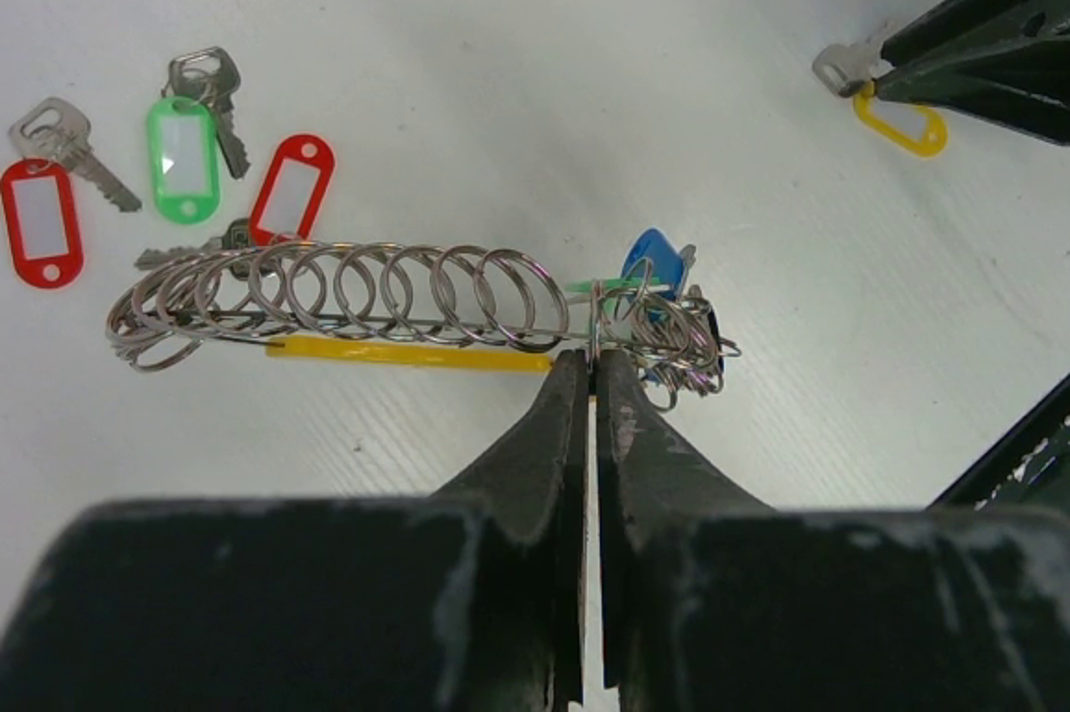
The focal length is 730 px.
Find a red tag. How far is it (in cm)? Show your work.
Location: (34, 185)
Edge pixels: (29, 159), (54, 288)
Apparent span = √((54 − 29)² + (288 − 159)²) = 131 px
Actual span ≈ 4.9 cm
Depth = focal length × actual span ÷ apparent span = 730 × 4.9 ÷ 131 = 27.3 cm
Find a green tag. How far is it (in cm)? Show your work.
Location: (182, 147)
Edge pixels: (178, 96), (190, 223)
Apparent span = √((190 − 178)² + (223 − 96)²) = 128 px
Actual span ≈ 4.9 cm
Depth = focal length × actual span ÷ apparent span = 730 × 4.9 ÷ 128 = 27.9 cm
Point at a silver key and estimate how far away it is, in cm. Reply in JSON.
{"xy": [56, 130], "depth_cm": 26.7}
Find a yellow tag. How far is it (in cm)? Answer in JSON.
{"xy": [932, 143], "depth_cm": 33.3}
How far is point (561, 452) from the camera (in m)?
0.090
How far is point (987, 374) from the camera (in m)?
0.330
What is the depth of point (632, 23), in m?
0.311
